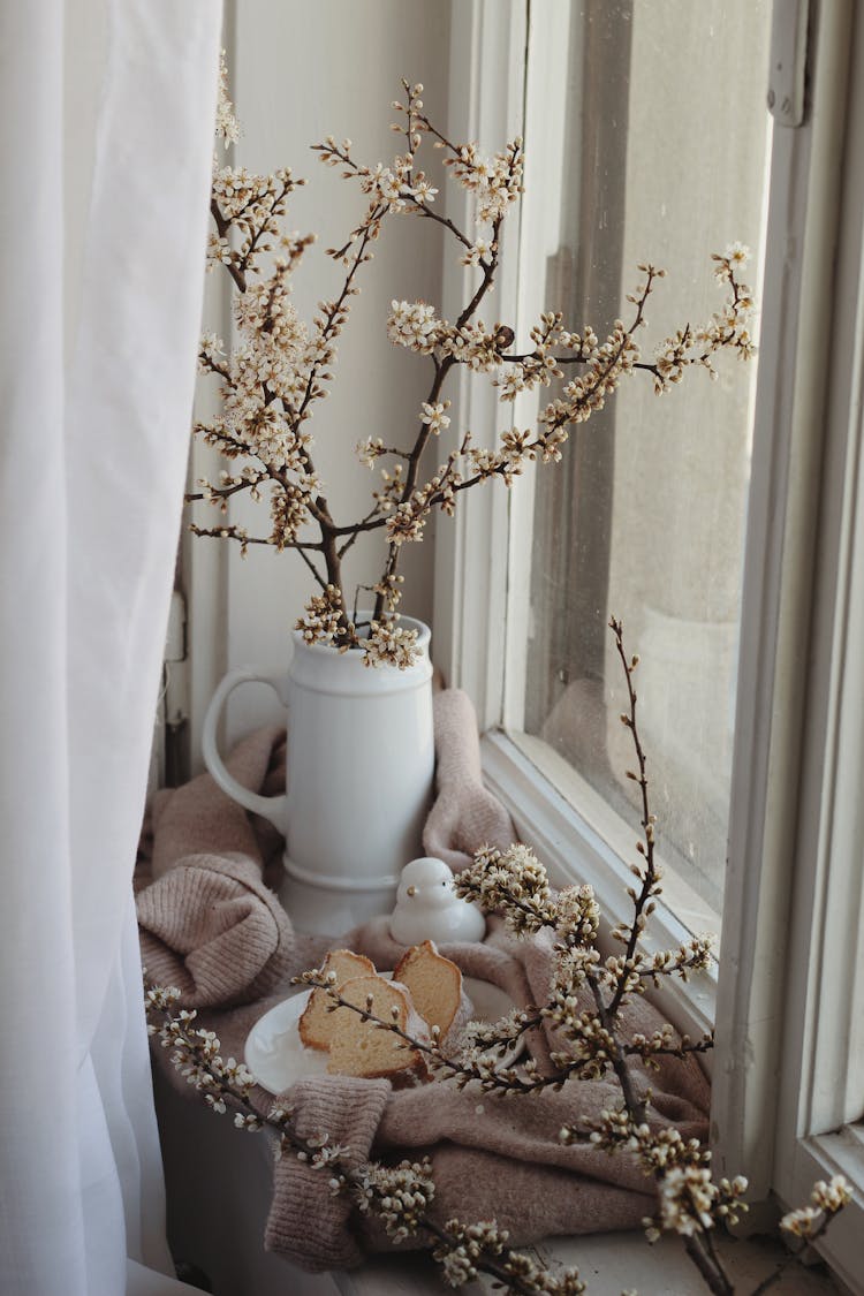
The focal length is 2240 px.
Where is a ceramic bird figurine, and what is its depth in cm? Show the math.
Pixel: (433, 906)
Endpoints: (401, 879), (480, 940)
Size in pixels = √((480 − 401)² + (940 − 879)²) = 100 px
Real size ≈ 6.3 cm
Distance from the camera = focal length × real size ÷ size in pixels = 2240 × 6.3 ÷ 100 = 141.1 cm
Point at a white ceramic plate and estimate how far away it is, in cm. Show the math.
Pixel: (301, 1060)
Endpoints: (247, 1055), (510, 1001)
Size in pixels = √((510 − 247)² + (1055 − 1001)²) = 268 px
Real size ≈ 15.9 cm
Distance from the camera = focal length × real size ÷ size in pixels = 2240 × 15.9 ÷ 268 = 132.9 cm
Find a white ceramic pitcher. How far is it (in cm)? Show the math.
Pixel: (342, 778)
Endpoints: (334, 933), (347, 653)
Size in pixels = √((347 − 334)² + (933 − 653)²) = 280 px
Real size ≈ 18.2 cm
Distance from the camera = focal length × real size ÷ size in pixels = 2240 × 18.2 ÷ 280 = 145.6 cm
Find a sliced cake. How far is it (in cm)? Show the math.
Pixel: (371, 1037)
Endpoints: (371, 976), (378, 1077)
Size in pixels = √((378 − 371)² + (1077 − 976)²) = 101 px
Real size ≈ 5.8 cm
Distance from the camera = focal length × real size ÷ size in pixels = 2240 × 5.8 ÷ 101 = 128.6 cm
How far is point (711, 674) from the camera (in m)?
1.31
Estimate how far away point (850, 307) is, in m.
1.06
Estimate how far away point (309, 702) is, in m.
1.43
